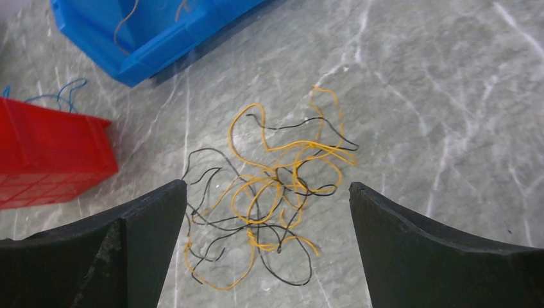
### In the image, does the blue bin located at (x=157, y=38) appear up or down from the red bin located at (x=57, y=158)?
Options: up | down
up

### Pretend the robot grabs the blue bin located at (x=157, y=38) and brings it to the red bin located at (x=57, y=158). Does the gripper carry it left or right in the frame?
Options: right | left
left

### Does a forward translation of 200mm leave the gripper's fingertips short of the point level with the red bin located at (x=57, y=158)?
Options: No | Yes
No

